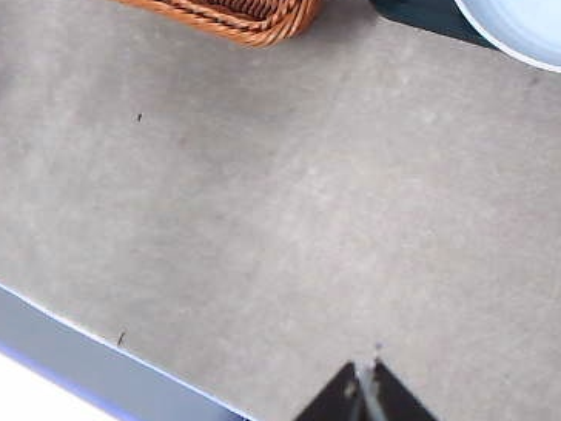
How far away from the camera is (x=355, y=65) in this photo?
17.89 inches

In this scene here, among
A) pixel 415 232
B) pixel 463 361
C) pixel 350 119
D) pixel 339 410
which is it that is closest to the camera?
pixel 339 410

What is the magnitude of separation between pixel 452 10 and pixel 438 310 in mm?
188

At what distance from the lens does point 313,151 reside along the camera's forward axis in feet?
1.48

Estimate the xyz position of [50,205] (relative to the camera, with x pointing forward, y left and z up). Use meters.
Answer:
(0.531, 0.166, 0.003)

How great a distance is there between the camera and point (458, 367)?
0.38 meters

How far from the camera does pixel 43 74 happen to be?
0.57 meters

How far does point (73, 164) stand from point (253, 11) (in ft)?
0.57

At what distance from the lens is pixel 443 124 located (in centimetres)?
41.9

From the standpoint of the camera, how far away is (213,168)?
1.575ft

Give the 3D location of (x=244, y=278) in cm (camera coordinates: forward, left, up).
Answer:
(45.0, 2.3, -4.4)

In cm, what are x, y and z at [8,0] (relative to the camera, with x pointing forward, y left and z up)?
(60.2, 21.6, 16.8)

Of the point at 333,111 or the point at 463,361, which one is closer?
the point at 463,361

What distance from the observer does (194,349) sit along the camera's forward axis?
17.79 inches

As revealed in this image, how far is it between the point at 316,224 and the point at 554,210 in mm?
144

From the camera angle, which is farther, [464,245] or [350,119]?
[350,119]

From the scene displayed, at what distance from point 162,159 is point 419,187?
0.19m

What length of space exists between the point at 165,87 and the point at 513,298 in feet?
0.94

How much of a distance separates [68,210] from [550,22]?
1.151 feet

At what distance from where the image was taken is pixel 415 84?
1.424ft

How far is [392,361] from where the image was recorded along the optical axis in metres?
0.40

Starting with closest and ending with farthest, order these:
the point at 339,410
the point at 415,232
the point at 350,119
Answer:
1. the point at 339,410
2. the point at 415,232
3. the point at 350,119

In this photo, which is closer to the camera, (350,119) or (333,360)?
(333,360)
